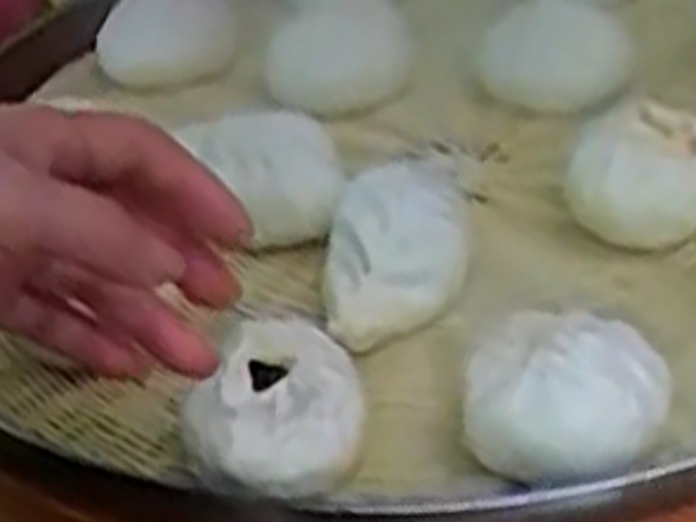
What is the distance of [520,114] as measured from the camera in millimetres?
674

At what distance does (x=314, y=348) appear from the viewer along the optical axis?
517 millimetres

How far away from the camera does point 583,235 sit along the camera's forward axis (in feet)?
2.025

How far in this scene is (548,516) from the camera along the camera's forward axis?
462 millimetres

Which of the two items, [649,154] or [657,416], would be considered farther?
[649,154]

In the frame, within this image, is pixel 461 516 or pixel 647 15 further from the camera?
pixel 647 15

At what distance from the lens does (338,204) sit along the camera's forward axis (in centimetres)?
59.8

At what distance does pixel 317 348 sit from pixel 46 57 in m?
0.622

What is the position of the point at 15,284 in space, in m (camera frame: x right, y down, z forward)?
(-0.107, 0.008, 0.490)

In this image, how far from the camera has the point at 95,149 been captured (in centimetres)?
47.1

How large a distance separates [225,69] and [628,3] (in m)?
0.211

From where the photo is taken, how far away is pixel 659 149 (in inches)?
23.91

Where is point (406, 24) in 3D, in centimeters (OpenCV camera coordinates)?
(2.8, -11.2, 71.4)

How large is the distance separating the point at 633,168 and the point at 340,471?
200 millimetres

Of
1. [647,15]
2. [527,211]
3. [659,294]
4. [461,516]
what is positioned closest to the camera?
[461,516]

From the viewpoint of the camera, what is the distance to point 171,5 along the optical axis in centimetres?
75.3

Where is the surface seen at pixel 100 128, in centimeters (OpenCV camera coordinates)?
(-7.6, -4.1, 46.9)

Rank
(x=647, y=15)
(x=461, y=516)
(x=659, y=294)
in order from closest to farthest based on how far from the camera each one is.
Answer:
(x=461, y=516) → (x=659, y=294) → (x=647, y=15)

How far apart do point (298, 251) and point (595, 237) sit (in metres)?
0.122

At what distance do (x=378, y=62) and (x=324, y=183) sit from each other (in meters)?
0.119

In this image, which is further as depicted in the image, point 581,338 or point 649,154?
point 649,154

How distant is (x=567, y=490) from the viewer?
0.466m

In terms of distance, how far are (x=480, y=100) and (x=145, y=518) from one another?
0.286m
